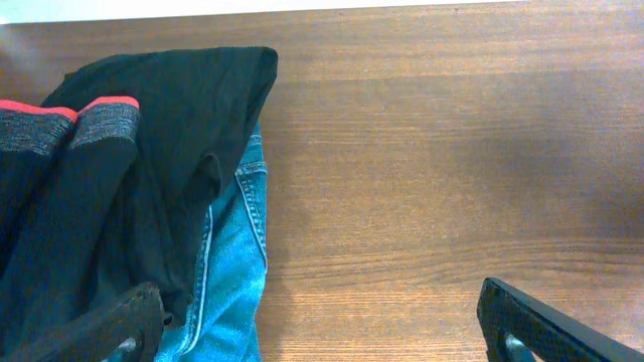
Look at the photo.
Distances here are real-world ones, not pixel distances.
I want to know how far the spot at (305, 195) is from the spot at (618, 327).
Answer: 33.6 centimetres
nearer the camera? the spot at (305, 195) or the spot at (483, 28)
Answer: the spot at (305, 195)
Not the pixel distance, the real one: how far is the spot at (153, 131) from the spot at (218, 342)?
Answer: 19.0 centimetres
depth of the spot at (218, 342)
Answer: 26.9 centimetres
